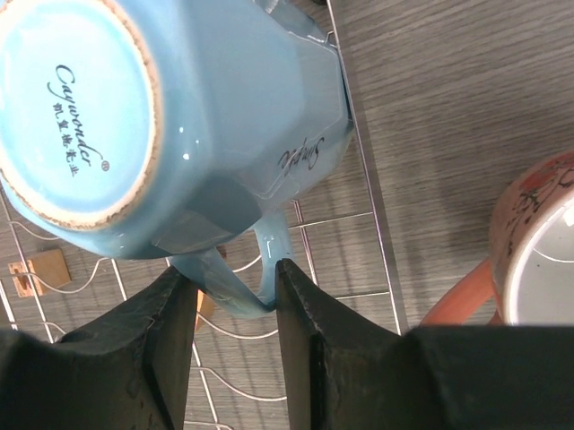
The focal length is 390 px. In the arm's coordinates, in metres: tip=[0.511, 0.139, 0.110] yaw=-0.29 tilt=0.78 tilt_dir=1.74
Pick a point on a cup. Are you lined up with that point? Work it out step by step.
Cup: pixel (553, 272)
Where the gripper would land if lowered straight down: (301, 222)
Offset right in the picture ≈ 0.125 m
Offset up in the picture ≈ -0.014 m
Picture right, in the arm's axes = (cos(yaw), sin(yaw)) = (cos(-0.29), sin(-0.29)) = (0.958, -0.286)
Picture up, in the arm's axes = (-sin(yaw), cos(yaw)) = (0.286, 0.958)
Move = offset right × picture right + offset up × picture up = 0.125 × (0.958, -0.286) + (-0.014) × (0.286, 0.958) = (0.116, -0.049) m
New position = tip + move = (0.511, 0.139) + (0.116, -0.049) = (0.627, 0.090) m
Length of the move = √(0.116² + (-0.049)²) = 0.126 m
Lined up (within 0.02 m)? 0.126 ≥ 0.02, so no
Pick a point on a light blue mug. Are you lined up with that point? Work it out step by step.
Light blue mug: pixel (165, 116)
Where the gripper would land if lowered straight down: (301, 222)
Offset right in the picture ≈ 0.018 m (measured in the arm's xy plane; from this camera angle, the point appears left of the landing spot)
Offset up in the picture ≈ 0.051 m
Picture right, in the arm's axes = (cos(yaw), sin(yaw)) = (cos(-0.29), sin(-0.29)) = (0.958, -0.286)
Picture up, in the arm's axes = (-sin(yaw), cos(yaw)) = (0.286, 0.958)
Move = offset right × picture right + offset up × picture up = 0.018 × (0.958, -0.286) + 0.051 × (0.286, 0.958) = (0.032, 0.044) m
New position = tip + move = (0.511, 0.139) + (0.032, 0.044) = (0.543, 0.183) m
Length of the move = √(0.032² + 0.044²) = 0.054 m
Lined up (within 0.02 m)? 0.054 ≥ 0.02, so no
